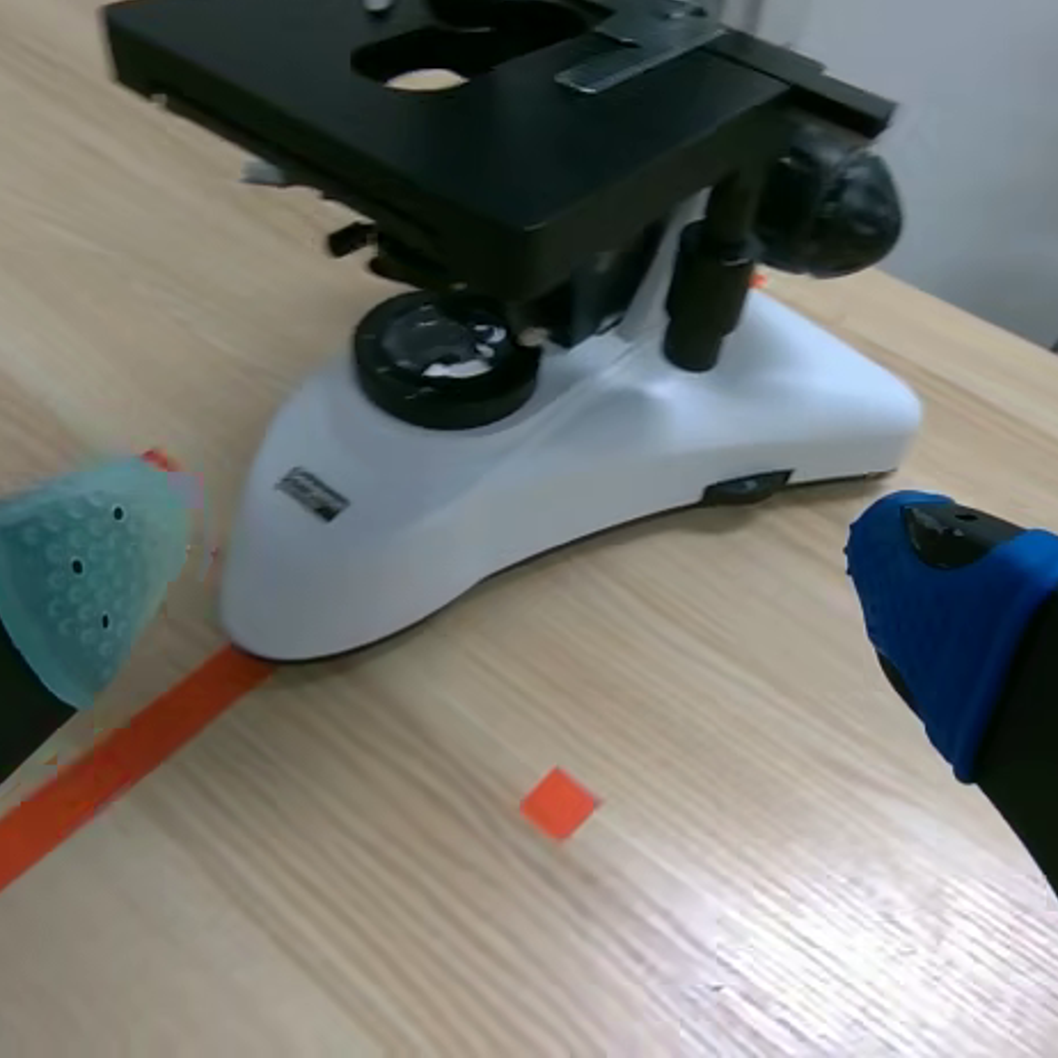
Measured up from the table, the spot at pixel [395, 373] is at 9 cm.
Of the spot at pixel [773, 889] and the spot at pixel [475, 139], the spot at pixel [475, 139] is higher.
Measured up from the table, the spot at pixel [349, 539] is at 5 cm.
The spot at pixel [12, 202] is 0 cm above the table.
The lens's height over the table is 27 cm.
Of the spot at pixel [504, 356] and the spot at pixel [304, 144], the spot at pixel [304, 144] is higher.
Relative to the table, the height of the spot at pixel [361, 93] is 18 cm.
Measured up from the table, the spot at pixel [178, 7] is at 18 cm.
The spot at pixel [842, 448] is 3 cm above the table.
